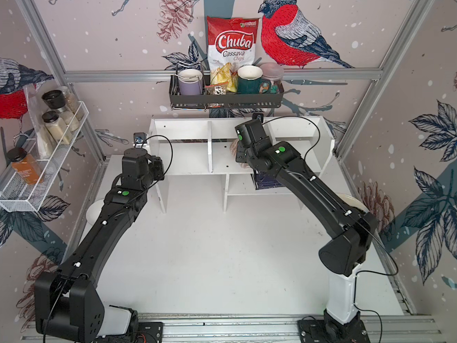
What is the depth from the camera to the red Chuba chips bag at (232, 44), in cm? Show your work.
Physical size ≈ 16.8 cm
Edge pixels: (207, 44), (256, 44)
Apparent size = 256 - 207 = 49 px
Focal length ≈ 250 px
Depth = focal length × physical size / apparent size = 250 × 16.8 / 49 = 85.7 cm
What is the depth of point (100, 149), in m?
1.23
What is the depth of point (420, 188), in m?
0.81
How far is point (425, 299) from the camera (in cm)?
80.8
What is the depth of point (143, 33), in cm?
87.4
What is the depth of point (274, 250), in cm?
92.1
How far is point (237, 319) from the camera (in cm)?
79.2
